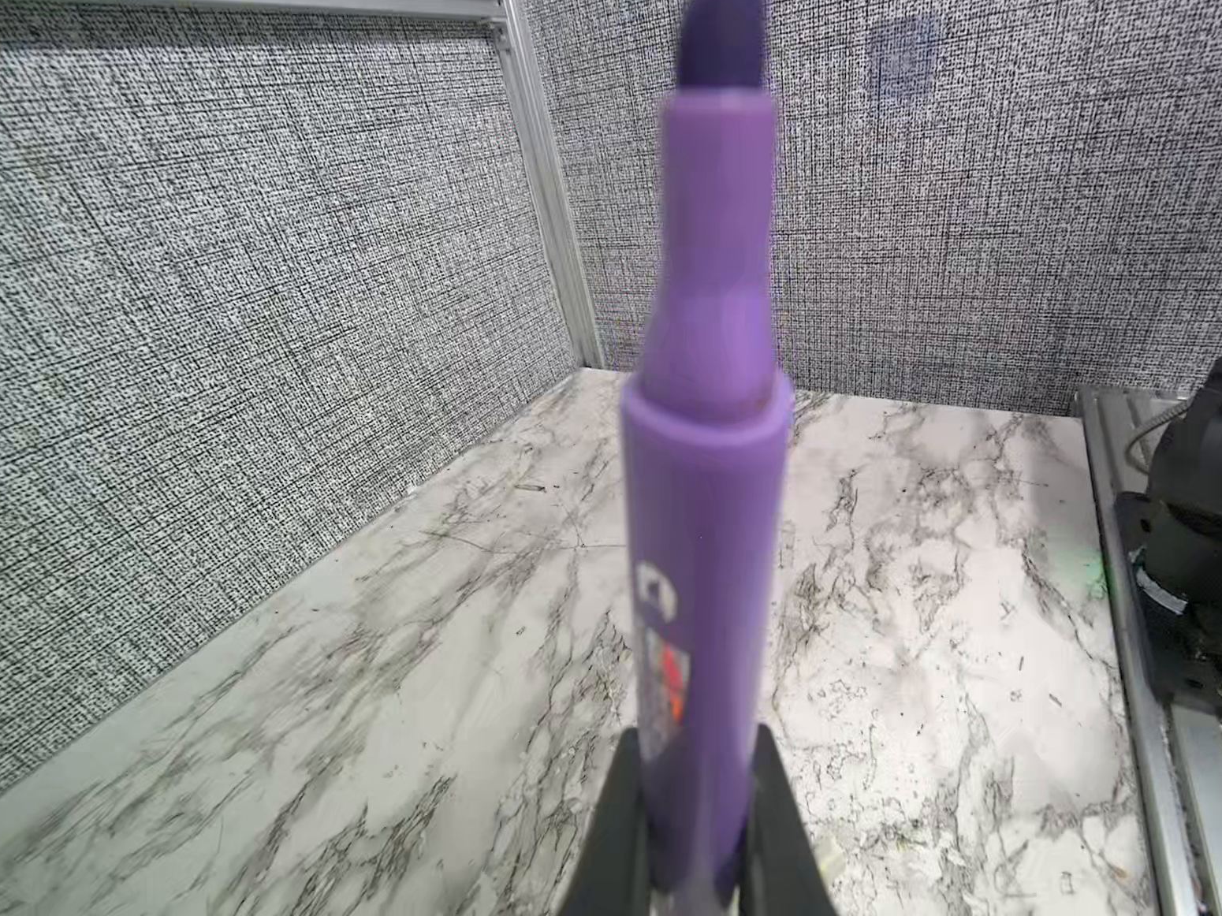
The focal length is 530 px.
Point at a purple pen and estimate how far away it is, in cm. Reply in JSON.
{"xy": [694, 716], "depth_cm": 5.7}
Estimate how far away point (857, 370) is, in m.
0.74
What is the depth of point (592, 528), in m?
0.53
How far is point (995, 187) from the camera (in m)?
0.57
